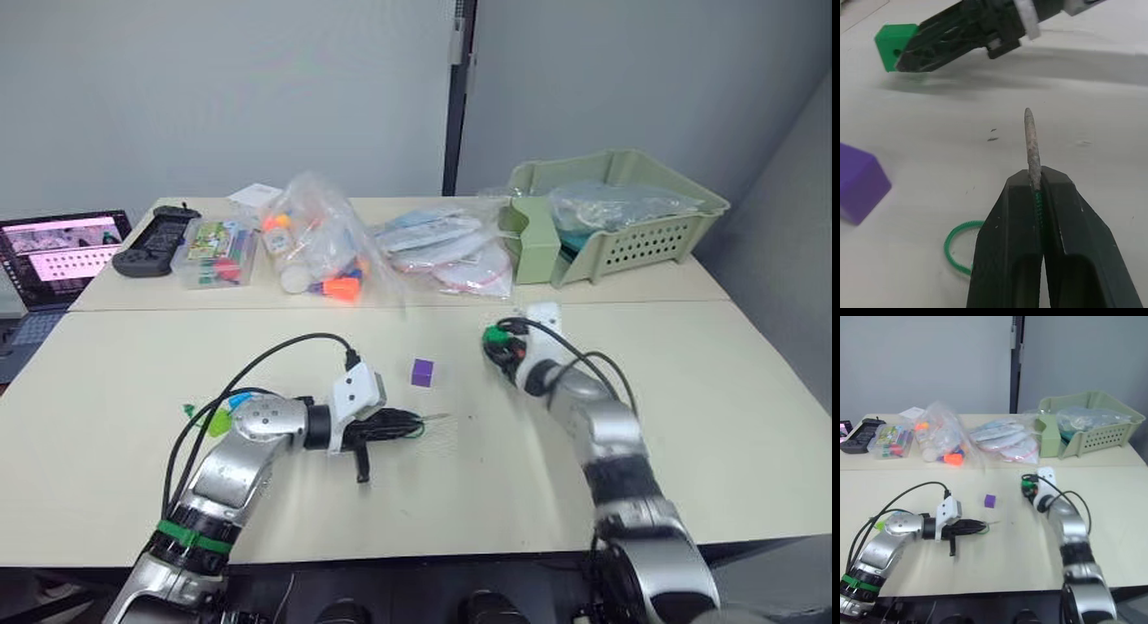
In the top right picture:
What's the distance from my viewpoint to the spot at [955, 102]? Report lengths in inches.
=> 8 inches.
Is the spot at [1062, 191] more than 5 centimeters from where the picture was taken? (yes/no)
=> Yes.
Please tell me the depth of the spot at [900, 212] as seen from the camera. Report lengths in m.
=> 0.15 meters.
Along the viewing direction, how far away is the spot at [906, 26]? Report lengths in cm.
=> 21 centimeters.
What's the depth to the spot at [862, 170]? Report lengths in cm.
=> 13 centimeters.
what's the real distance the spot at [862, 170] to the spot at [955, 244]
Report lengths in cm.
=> 6 centimeters.
